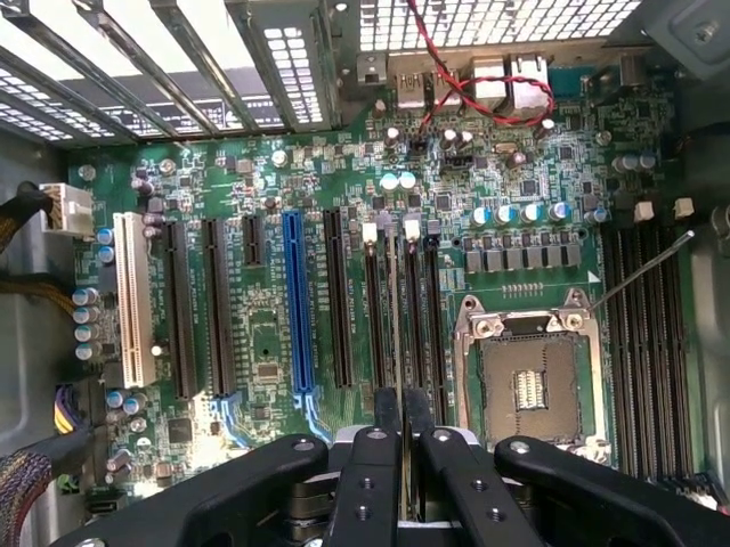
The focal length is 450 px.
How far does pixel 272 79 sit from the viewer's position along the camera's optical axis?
0.171 m

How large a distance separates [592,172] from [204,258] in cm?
20.6

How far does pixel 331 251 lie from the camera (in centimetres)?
22.7

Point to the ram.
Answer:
(396, 309)

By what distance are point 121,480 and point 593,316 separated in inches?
10.21

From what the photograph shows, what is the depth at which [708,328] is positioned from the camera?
231 millimetres

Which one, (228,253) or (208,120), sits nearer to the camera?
(208,120)

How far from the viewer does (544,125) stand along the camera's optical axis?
22.4 centimetres

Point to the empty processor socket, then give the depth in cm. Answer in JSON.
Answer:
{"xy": [530, 382], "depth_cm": 23.2}

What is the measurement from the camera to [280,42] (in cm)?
14.6

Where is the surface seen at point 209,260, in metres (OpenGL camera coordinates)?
(-0.078, 0.009, -0.225)

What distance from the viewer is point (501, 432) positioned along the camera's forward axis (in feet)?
0.760

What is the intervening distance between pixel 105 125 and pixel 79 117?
12 mm

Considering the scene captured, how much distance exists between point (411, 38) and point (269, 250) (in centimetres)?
12.0

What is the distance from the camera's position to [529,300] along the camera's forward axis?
0.768ft

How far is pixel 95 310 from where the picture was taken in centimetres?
23.1

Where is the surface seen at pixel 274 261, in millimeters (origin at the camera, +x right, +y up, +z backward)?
(-47, 9, -234)

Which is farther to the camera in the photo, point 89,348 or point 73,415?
point 89,348

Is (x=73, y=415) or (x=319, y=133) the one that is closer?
(x=73, y=415)
